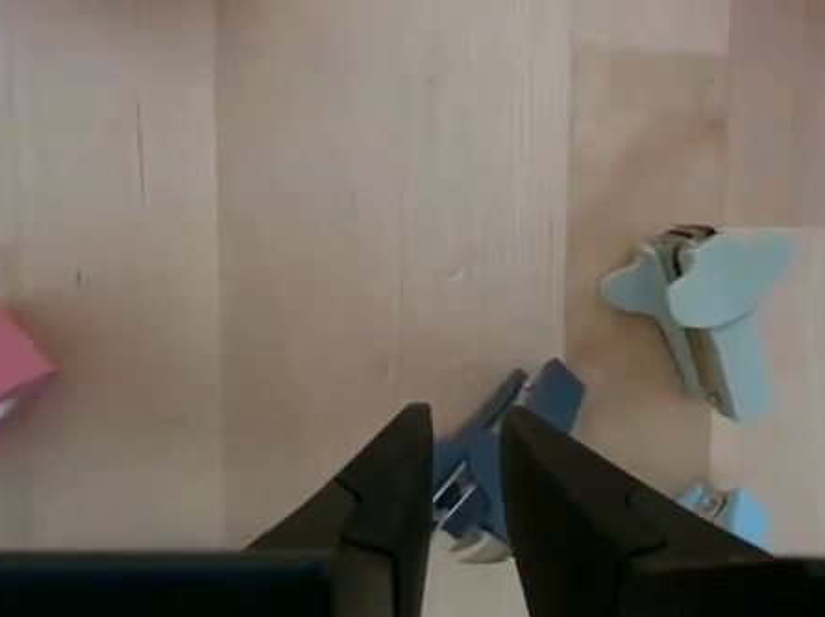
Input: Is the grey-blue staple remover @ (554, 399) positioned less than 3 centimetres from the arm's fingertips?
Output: No
